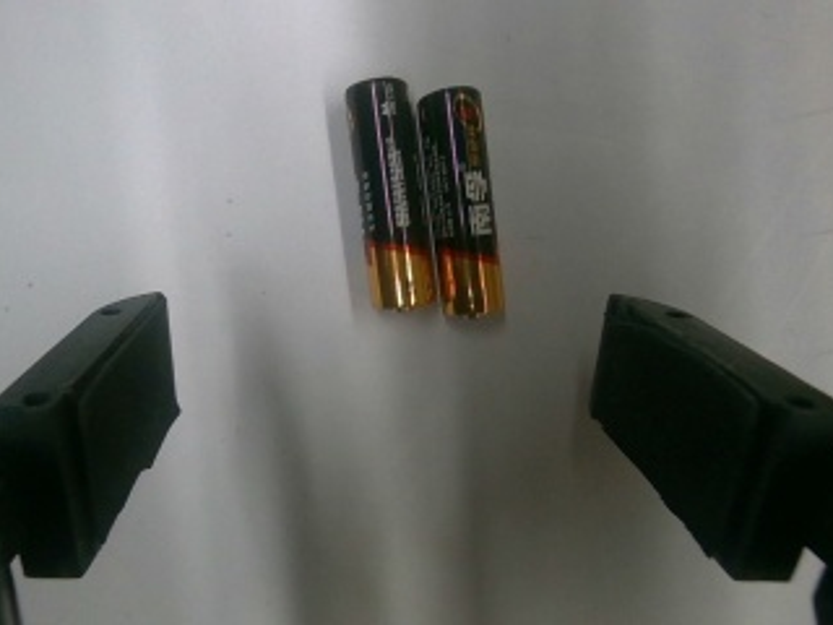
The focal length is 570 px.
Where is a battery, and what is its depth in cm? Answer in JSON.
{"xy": [378, 105], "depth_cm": 11.8}
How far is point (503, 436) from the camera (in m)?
0.141
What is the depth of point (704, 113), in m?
0.138
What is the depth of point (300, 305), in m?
0.134
